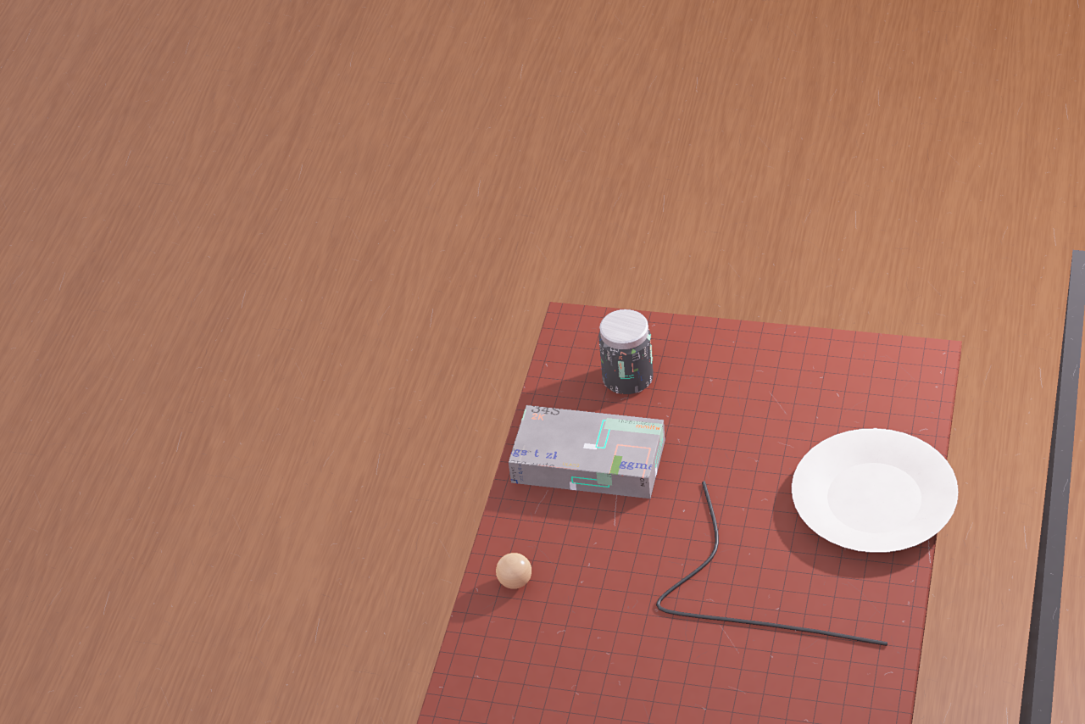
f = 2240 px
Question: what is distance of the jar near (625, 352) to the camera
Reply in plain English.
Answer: It's 2.9 m away.

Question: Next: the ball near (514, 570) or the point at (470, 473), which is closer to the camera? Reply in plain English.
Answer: The ball near (514, 570) is in front.

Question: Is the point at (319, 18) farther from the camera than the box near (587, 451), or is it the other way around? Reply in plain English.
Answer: The point at (319, 18).

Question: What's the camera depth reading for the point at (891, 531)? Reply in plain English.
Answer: The camera is 2.7 m from the point at (891, 531).

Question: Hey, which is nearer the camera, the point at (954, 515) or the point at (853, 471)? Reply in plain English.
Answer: Looks like the point at (853, 471).

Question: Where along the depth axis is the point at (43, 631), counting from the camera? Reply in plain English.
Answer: Roughly 3.8 m from the viewpoint.

